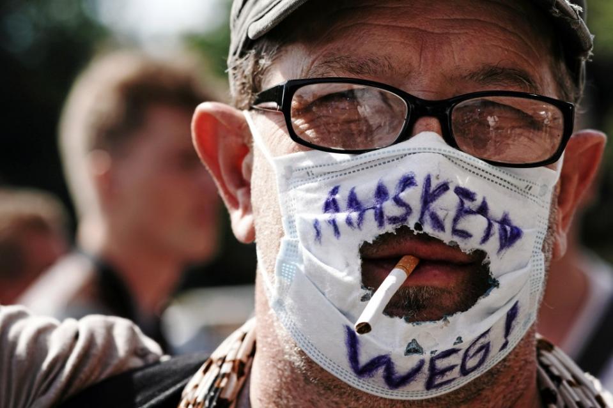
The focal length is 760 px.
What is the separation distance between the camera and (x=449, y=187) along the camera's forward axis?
194 cm

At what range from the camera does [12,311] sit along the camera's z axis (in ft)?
8.43

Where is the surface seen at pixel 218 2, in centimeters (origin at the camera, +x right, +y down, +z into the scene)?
(-295, -681, 2553)

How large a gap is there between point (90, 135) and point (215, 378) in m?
3.16

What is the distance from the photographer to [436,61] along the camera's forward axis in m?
2.10

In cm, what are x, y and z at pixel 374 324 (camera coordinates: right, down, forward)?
(18, 31, 195)

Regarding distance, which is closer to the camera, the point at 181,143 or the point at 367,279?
the point at 367,279

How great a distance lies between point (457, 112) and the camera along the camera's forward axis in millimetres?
2070

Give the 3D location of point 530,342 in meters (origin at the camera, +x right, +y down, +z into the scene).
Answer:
(0.66, 0.41, 2.24)

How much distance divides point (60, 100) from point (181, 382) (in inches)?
866

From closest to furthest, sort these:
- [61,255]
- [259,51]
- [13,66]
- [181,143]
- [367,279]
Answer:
[367,279] < [259,51] < [181,143] < [61,255] < [13,66]

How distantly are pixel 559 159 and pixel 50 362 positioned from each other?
1.68m

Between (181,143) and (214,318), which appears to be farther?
(214,318)

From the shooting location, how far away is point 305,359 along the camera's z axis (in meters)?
2.11

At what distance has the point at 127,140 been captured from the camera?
16.6 feet

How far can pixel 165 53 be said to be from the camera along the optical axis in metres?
5.77

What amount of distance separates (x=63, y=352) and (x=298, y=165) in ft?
3.27

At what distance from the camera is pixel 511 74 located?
7.07 ft

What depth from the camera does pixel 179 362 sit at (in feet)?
8.38

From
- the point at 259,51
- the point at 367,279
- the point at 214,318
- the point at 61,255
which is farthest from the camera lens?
the point at 214,318

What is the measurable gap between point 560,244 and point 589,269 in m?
2.51

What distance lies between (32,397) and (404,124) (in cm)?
141

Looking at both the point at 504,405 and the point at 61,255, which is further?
the point at 61,255
